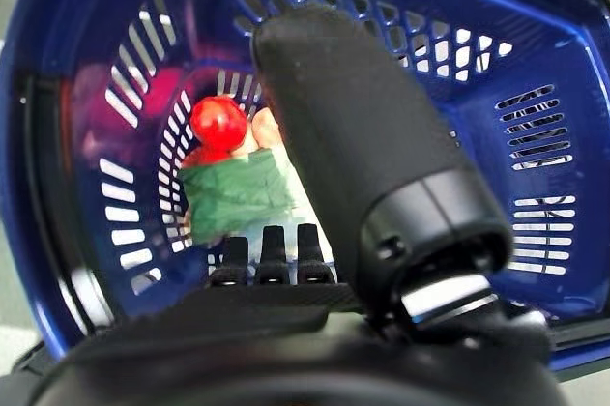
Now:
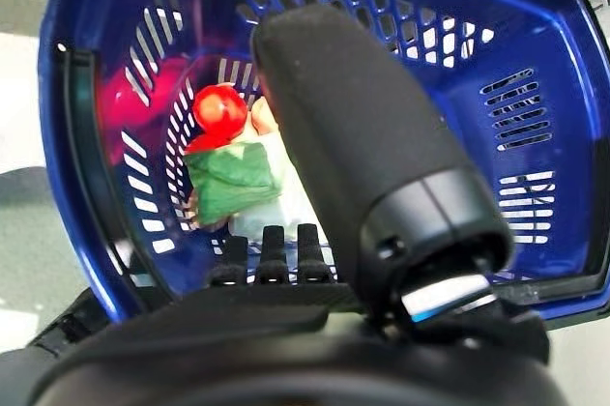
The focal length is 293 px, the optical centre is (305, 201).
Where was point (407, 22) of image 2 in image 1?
[418, 35]
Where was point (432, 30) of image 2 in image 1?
[445, 43]
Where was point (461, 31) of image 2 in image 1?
[477, 44]
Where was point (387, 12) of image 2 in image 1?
[396, 24]
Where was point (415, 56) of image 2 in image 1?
[425, 69]
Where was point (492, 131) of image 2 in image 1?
[507, 149]
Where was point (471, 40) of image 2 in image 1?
[487, 53]
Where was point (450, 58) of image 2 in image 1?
[464, 72]
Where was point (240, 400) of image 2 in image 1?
on the gripper
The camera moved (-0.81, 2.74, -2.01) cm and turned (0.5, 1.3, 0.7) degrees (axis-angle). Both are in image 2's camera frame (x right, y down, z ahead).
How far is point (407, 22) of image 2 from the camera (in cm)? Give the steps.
Same point in image 1: (418, 35)
Lens distortion: small
Without the rotation = (418, 35) rotated by (-0.5, -1.3, -0.7) degrees = (408, 38)
Disparity in y = 38 − 22 = 16 px
Pixels from centre = 38 − 201 = -163 px
Depth = (focal length × move down − pixels from centre × move ahead) ÷ disparity = (293 × 2.74 − (-163) × (-2.01)) ÷ 16 = (802.82 − 327.63) ÷ 16 = 475.19 ÷ 16 = 29.7 cm
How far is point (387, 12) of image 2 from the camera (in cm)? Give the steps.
Same point in image 1: (396, 24)
Lens distortion: small
Without the rotation = (396, 24) rotated by (-0.5, -1.3, -0.7) degrees = (386, 28)
Disparity in y = 28 − 12 = 16 px
Pixels from centre = 28 − 201 = -173 px
Depth = (focal length × move down − pixels from centre × move ahead) ÷ disparity = (293 × 2.74 − (-173) × (-2.01)) ÷ 16 = (802.82 − 347.73) ÷ 16 = 455.09 ÷ 16 = 28.4 cm
